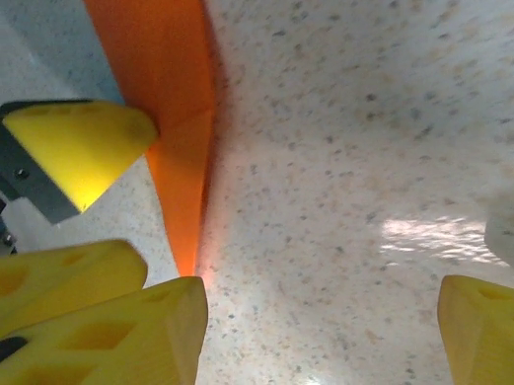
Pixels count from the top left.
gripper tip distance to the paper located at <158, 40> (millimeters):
134
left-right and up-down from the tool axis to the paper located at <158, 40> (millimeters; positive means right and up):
(-72, 41)
